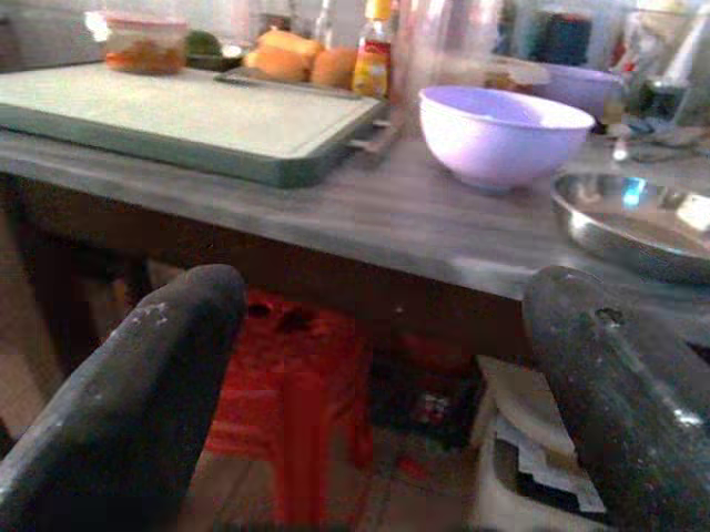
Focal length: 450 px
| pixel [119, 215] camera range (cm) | 34 |
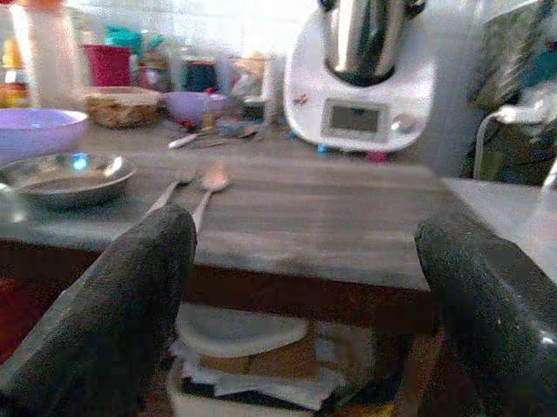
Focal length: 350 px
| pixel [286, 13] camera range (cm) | 84 |
